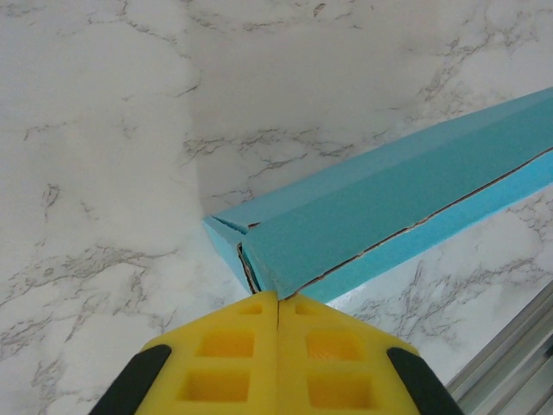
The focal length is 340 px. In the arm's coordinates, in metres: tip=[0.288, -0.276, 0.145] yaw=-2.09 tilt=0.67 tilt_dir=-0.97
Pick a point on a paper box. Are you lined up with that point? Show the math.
Paper box: at (308, 255)
Spot straight below the gripper: (212, 265)
Error right in the image ≈ 0.009 m
Error up in the image ≈ 0.016 m
Image right, in the arm's axes = (cos(yaw), sin(yaw)) = (cos(-2.09), sin(-2.09)) = (-0.496, -0.868)
Image up, in the arm's axes = (-sin(yaw), cos(yaw)) = (0.868, -0.496)
Move = error right × image right + error up × image up = 0.009 × (-0.496, -0.868) + 0.016 × (0.868, -0.496) = (0.009, -0.016) m
Target = tip + move = (0.288, -0.276) + (0.009, -0.016) = (0.297, -0.292) m
Distance to move = √(0.009² + (-0.016)²) = 0.018 m
Lined up (within 0.02 m)? 0.018 < 0.02, so yes
